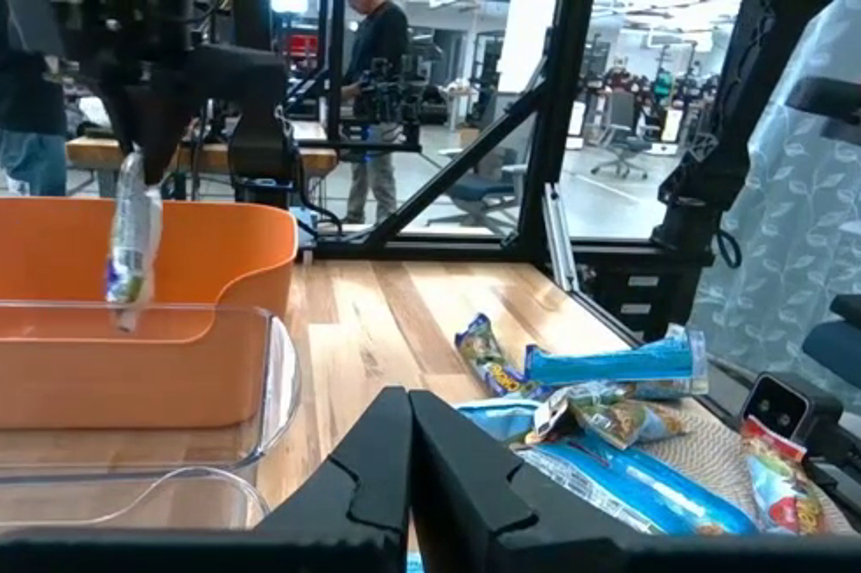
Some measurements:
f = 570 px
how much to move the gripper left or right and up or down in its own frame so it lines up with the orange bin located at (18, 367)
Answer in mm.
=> left 223 mm; down 89 mm
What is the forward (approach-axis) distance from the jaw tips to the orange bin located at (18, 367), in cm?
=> around 21.7 cm
